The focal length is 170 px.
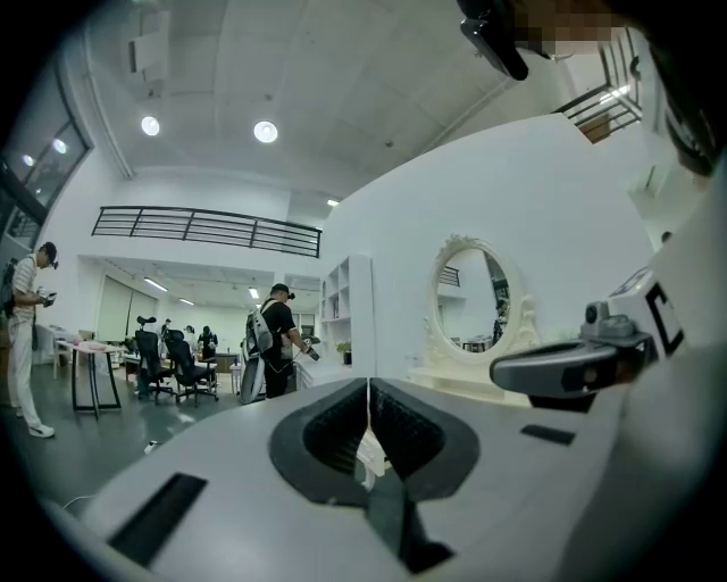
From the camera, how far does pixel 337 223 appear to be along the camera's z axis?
10.062ft

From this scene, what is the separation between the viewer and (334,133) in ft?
10.960

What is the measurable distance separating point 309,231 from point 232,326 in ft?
13.581

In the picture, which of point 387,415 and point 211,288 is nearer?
point 387,415

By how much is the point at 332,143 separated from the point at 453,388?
5375 mm

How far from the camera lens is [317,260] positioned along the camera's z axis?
12.897 ft

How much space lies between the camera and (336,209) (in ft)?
10.625

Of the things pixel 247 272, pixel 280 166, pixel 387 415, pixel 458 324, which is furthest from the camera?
pixel 280 166

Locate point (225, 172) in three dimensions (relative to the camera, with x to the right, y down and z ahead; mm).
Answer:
(-3594, -3043, 3091)

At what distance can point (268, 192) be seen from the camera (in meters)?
3.785

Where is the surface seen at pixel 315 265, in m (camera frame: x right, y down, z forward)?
(-1.184, -0.595, 3.863)

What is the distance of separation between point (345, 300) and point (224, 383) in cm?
405.4

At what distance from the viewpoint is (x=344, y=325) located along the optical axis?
7.328ft

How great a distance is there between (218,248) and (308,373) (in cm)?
326.4

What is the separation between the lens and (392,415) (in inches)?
3.23

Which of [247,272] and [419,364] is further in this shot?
[247,272]

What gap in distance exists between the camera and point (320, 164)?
4.054 meters
